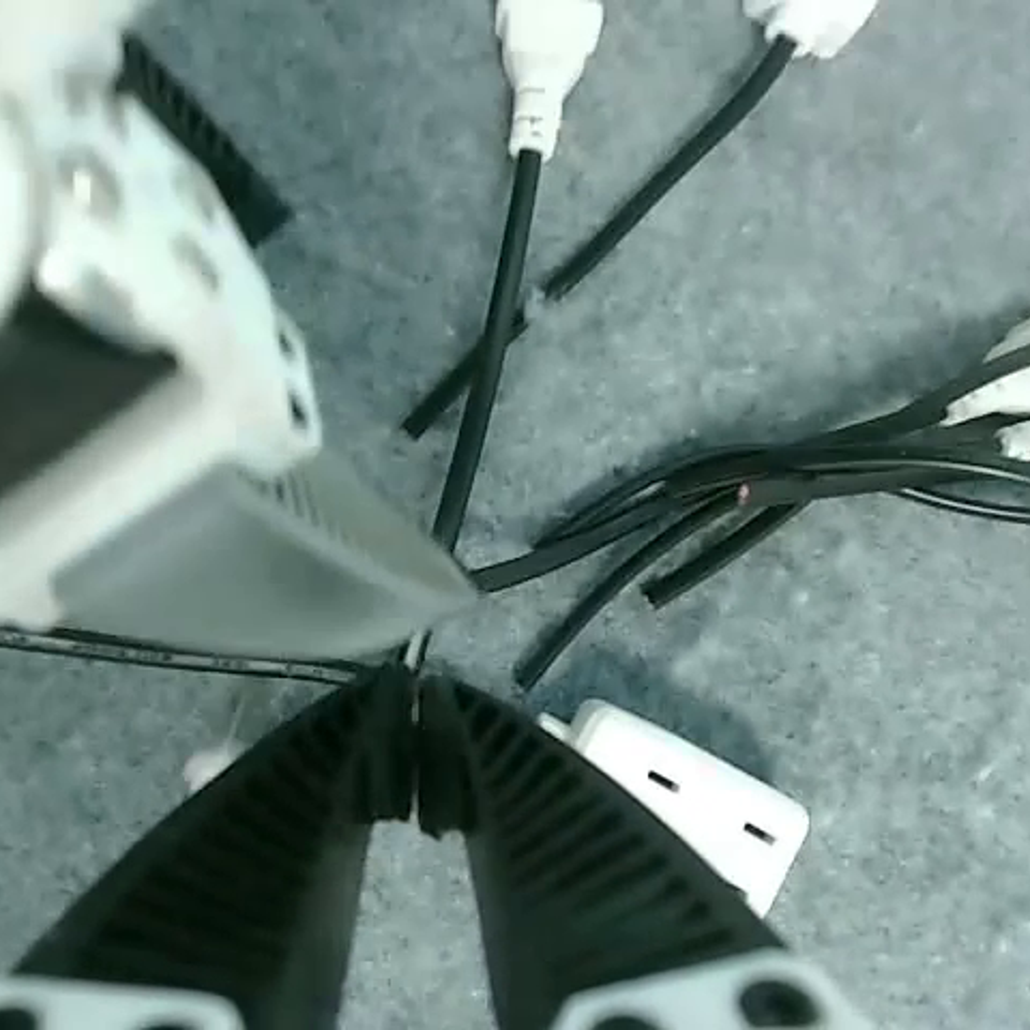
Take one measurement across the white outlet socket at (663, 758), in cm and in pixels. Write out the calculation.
Actual span ~ 4.9 cm
Endpoints: (595, 699), (789, 868)
Span in pixels = sqrt((789 - 595)**2 + (868 - 699)**2) = 257 px
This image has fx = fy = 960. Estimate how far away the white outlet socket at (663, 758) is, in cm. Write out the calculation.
Depth = focal length * actual span / span in pixels = 960 * 4.9 / 257 = 18.3 cm
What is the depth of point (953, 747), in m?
0.218
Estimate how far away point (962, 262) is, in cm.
23.8
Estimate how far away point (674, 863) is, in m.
0.092
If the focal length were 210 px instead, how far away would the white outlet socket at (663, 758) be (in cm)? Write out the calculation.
Depth = focal length * actual span / span in pixels = 210 * 4.9 / 257 = 4.0 cm
